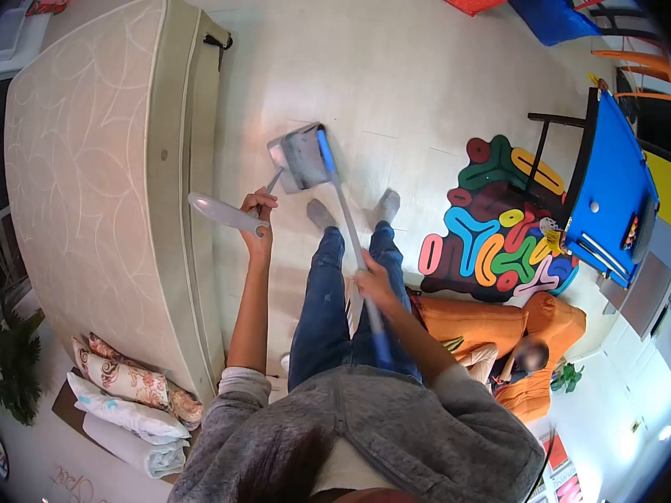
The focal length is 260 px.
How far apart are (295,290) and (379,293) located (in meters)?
0.746

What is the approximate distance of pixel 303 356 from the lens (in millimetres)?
521

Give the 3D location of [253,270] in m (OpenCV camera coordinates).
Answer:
(-0.127, 0.030, 0.389)

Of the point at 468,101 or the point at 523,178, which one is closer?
the point at 468,101

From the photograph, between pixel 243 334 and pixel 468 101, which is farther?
pixel 468 101

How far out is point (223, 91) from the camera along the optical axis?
0.809m

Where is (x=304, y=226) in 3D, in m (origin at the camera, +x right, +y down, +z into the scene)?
(-0.130, -0.105, 1.081)

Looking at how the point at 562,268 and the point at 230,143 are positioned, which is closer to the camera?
the point at 230,143

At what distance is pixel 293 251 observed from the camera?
3.667 ft

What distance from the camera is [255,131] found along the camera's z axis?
91.6cm

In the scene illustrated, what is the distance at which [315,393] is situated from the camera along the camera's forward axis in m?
0.258

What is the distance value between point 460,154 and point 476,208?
26.9cm

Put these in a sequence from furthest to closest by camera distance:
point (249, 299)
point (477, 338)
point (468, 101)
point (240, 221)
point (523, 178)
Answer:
point (477, 338) → point (523, 178) → point (468, 101) → point (249, 299) → point (240, 221)

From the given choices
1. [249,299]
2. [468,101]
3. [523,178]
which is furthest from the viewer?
[523,178]

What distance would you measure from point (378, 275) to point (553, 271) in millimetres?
1453

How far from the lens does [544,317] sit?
1087 millimetres

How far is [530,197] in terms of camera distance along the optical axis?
3.157 feet

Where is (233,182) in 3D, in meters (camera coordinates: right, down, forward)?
(-0.435, -0.298, 1.018)

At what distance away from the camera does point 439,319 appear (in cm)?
108.9

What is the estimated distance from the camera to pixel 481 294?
127.1 cm

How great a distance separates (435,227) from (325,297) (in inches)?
28.16

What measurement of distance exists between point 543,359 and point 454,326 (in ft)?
2.903

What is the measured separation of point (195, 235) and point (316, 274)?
52.4cm
